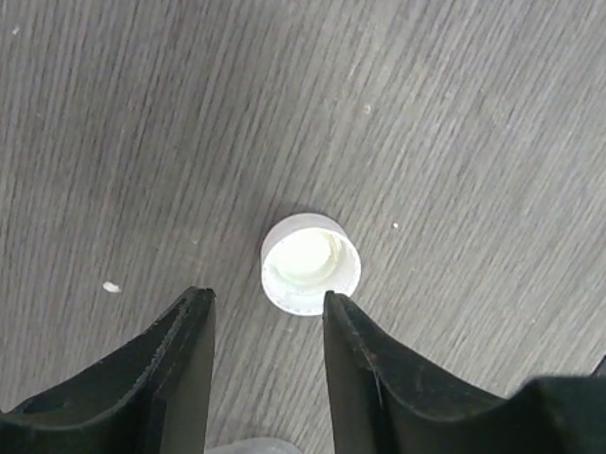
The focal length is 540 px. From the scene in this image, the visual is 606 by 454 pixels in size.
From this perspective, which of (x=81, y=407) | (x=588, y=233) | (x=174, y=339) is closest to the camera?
(x=81, y=407)

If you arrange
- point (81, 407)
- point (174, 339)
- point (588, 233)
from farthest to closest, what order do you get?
point (588, 233), point (174, 339), point (81, 407)

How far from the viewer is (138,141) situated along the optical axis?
0.16m

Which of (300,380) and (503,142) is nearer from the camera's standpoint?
(503,142)

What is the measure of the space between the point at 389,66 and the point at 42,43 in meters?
0.10

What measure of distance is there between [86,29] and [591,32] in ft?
0.48

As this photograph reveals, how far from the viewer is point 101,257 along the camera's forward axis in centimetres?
17.2

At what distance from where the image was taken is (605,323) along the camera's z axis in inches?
8.32

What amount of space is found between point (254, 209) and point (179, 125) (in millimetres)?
35

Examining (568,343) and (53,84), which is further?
(568,343)

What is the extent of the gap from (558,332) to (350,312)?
12.6 centimetres

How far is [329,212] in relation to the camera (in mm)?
176

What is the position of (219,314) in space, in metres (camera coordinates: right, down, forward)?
(-0.029, 0.030, 0.186)

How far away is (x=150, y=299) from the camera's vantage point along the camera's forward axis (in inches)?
7.10

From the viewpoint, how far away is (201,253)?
176 mm

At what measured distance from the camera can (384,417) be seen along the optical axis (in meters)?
0.07

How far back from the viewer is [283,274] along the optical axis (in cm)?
17.0

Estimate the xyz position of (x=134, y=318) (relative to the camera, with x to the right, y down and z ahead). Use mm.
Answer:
(-58, 31, 182)

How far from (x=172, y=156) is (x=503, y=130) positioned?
0.339 feet

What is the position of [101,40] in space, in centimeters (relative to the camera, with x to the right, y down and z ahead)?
(-5.5, -5.1, 14.6)

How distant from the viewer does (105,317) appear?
181 mm

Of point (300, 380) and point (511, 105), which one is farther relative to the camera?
point (300, 380)
